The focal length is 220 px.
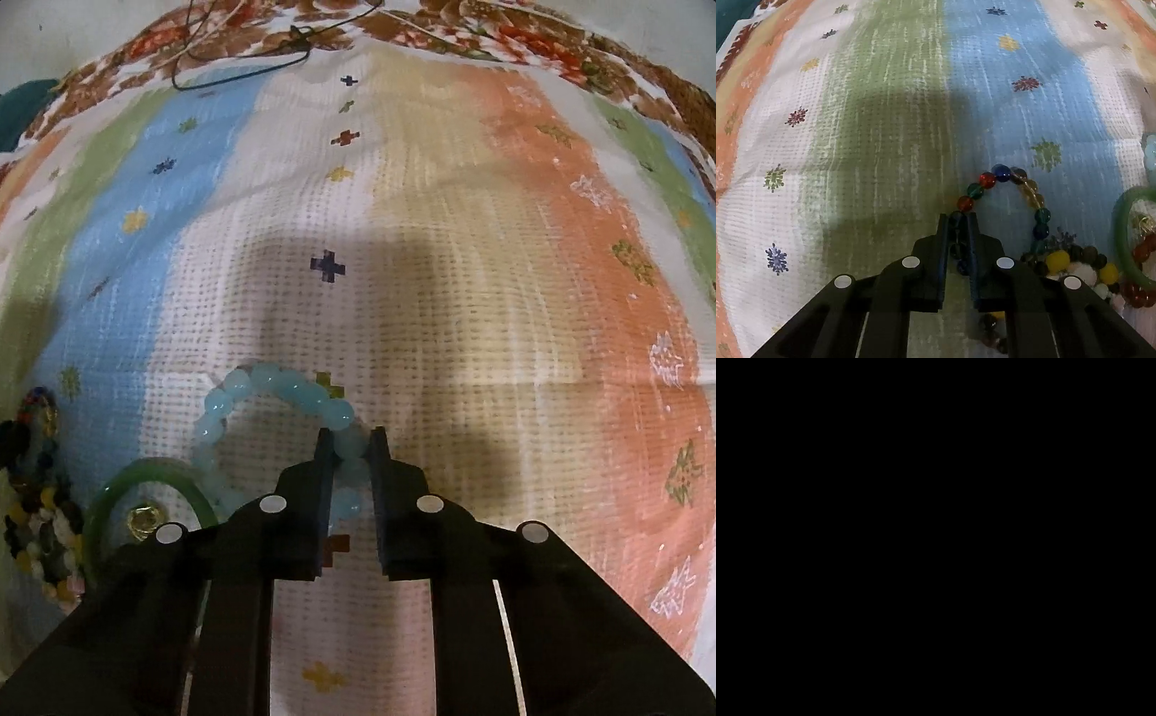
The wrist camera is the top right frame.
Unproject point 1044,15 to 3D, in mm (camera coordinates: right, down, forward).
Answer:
(117, -182, 171)

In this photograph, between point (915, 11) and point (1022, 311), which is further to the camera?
point (915, 11)

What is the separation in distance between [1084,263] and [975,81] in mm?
141

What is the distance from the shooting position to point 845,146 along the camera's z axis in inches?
5.38

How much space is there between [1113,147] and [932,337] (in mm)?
168

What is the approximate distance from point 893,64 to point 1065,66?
0.144m

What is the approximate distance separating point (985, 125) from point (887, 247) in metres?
0.093

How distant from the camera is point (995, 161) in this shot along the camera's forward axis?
12.4 cm

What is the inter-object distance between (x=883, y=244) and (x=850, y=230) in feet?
0.071

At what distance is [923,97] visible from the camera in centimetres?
14.5

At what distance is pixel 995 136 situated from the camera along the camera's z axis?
0.422 feet

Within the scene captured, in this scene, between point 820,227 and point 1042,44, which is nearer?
point 820,227

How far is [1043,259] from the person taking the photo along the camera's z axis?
0.105 meters

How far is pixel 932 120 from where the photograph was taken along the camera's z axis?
13.8cm

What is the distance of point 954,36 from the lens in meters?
0.163

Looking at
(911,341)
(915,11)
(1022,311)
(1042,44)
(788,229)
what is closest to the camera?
(1022,311)

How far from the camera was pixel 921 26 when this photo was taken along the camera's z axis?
6.78 inches

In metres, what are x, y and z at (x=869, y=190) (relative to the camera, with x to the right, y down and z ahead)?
(-0.040, 0.007, 0.126)

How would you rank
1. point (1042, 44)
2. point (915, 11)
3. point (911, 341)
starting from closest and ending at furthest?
1. point (911, 341)
2. point (1042, 44)
3. point (915, 11)

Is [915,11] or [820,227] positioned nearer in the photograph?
[820,227]

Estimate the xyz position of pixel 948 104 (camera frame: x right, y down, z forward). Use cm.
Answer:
(0.8, -5.0, 14.1)

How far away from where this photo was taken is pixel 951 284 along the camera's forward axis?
0.351ft

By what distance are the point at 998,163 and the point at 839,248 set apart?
106mm
